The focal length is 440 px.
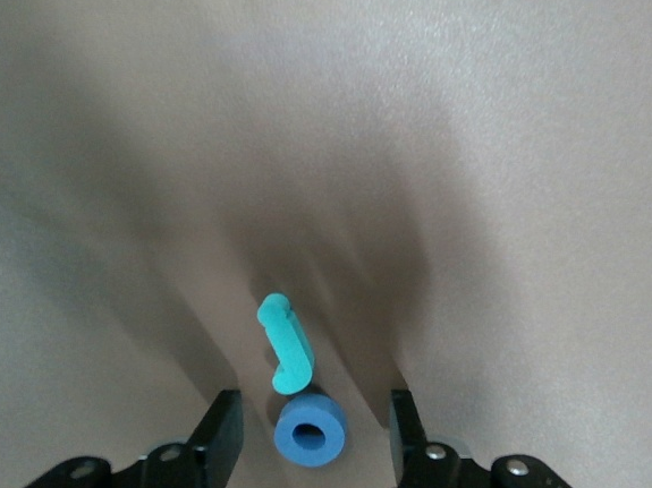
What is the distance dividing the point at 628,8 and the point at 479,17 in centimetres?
3.9

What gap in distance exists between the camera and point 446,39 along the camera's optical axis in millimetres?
121

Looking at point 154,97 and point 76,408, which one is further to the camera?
point 76,408

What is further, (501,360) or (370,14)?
(501,360)

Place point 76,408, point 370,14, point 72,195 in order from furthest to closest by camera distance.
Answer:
point 76,408 → point 72,195 → point 370,14

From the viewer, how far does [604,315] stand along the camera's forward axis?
13.7 cm

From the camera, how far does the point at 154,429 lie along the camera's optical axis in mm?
166

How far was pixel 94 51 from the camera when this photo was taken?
0.430ft

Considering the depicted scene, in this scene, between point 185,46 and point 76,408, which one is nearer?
point 185,46

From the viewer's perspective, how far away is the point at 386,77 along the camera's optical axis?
12.5 centimetres

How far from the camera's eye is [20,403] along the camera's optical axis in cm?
16.8

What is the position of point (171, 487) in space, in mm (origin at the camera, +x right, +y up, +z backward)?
(-33, -53, -95)

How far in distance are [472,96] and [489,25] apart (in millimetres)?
19

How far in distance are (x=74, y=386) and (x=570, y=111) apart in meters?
0.19

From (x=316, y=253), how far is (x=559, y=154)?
78mm

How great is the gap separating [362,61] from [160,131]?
0.210ft

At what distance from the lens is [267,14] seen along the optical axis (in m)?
0.12

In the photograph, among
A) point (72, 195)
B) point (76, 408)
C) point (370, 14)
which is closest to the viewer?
point (370, 14)

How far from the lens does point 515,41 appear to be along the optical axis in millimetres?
119

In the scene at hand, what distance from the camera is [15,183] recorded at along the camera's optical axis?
0.14m

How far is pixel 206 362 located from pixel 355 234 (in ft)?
0.23

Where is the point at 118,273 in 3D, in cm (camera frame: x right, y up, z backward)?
(-7.0, -1.0, -15.0)

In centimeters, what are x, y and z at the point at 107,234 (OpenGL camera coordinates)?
(-7.2, 0.3, -14.6)
